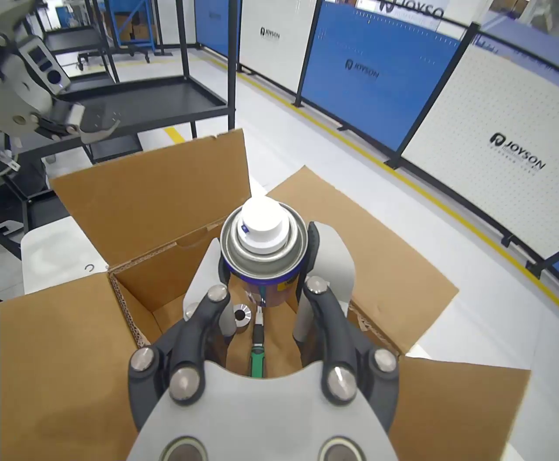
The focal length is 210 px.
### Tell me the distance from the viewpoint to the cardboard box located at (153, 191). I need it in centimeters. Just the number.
24.9

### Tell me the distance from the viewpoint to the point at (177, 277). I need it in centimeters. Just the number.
34.9

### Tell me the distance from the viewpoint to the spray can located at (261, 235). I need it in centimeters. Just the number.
8.7

